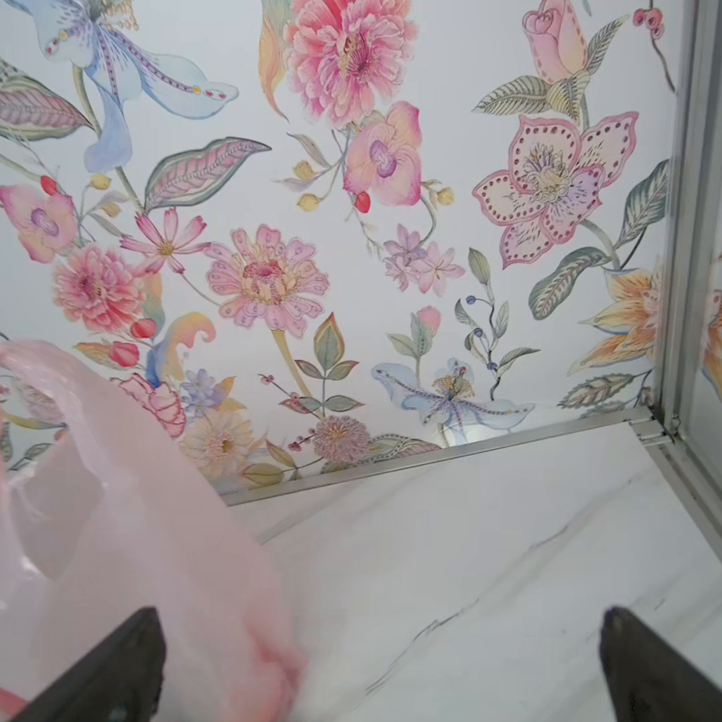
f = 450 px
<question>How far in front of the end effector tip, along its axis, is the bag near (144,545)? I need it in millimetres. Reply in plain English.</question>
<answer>Measured along the approach axis, the fingertips are short of the bag near (144,545) by 148 mm.</answer>
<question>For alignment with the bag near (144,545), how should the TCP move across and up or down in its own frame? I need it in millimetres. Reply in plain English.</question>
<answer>To center the bag near (144,545) on the tool axis, the gripper moves 145 mm to the left and 129 mm down.</answer>
